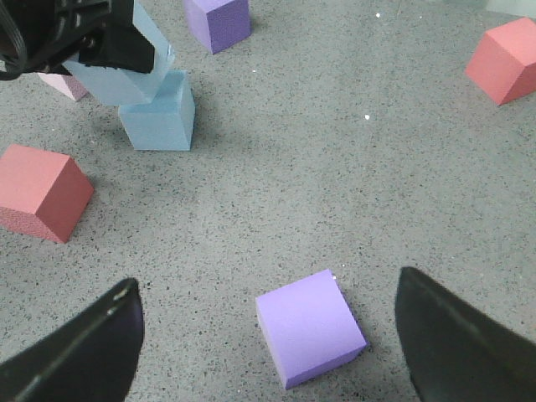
the purple cube near (313, 335) separation from fingertips: 7.5 in
